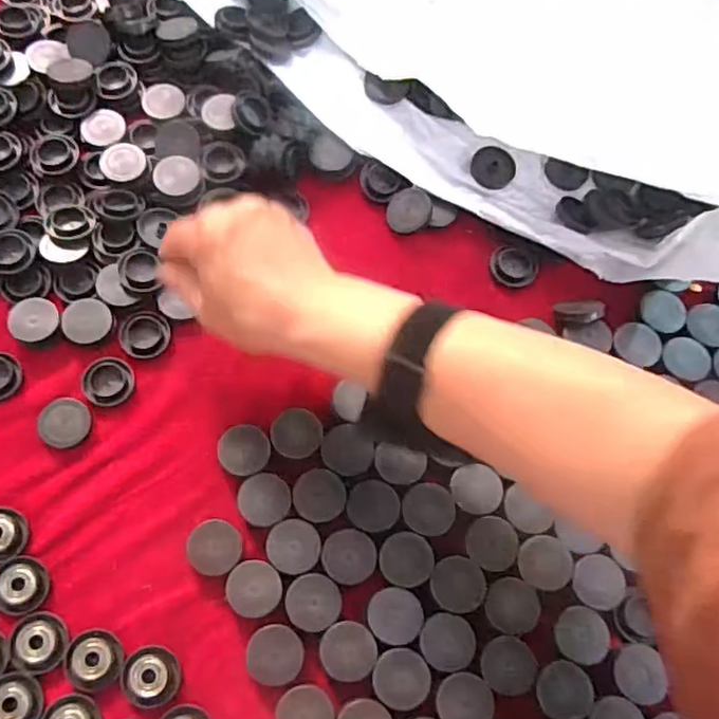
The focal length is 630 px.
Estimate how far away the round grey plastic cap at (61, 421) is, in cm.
40.2
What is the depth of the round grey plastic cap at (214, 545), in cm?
38.3
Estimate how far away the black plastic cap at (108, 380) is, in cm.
41.6
